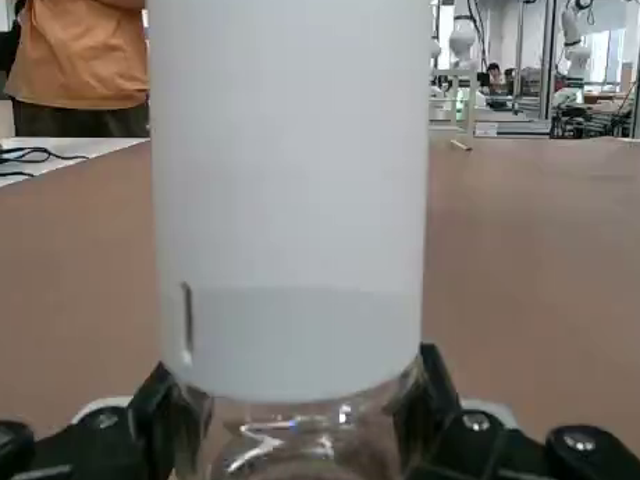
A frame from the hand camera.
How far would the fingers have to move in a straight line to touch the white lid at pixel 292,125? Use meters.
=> That's about 0.087 meters.
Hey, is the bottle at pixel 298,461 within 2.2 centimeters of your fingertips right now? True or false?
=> False.
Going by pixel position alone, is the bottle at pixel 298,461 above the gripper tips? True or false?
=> False.
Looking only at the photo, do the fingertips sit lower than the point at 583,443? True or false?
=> False.
